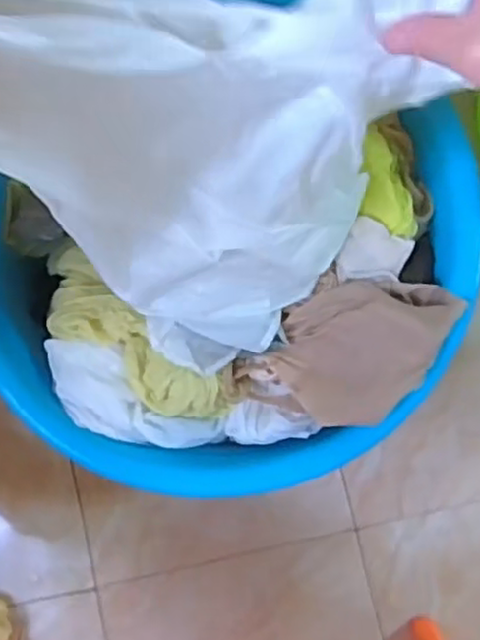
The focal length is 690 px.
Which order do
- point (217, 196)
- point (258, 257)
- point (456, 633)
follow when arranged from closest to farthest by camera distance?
point (217, 196), point (258, 257), point (456, 633)

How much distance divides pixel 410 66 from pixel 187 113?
0.137m

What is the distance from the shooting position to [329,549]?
31.04 inches

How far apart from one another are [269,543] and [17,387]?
1.105ft

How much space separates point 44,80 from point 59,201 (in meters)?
0.129

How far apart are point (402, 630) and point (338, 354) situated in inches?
14.02

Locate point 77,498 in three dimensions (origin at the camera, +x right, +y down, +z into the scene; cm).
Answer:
(-18.6, 20.3, 78.2)

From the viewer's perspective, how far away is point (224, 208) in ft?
1.667

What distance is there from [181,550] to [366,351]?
338mm

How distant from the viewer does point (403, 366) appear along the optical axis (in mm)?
618

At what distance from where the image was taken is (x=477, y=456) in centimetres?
78.6

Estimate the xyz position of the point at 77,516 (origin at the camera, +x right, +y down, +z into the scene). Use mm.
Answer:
(-185, 222, 780)

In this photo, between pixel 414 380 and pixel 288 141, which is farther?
pixel 414 380

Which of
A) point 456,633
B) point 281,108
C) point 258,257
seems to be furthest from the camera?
point 456,633

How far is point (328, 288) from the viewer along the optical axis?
635 mm

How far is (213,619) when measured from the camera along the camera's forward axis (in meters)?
0.778

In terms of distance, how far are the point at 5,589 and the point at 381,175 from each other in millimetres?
627

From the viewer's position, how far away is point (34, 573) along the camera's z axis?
0.817 meters

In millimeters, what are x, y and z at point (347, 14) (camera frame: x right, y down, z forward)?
(51, -147, 328)

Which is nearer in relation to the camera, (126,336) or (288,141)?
(288,141)

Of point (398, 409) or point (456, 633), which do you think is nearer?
point (398, 409)

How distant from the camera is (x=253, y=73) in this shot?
14.17 inches

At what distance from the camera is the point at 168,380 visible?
0.629 m
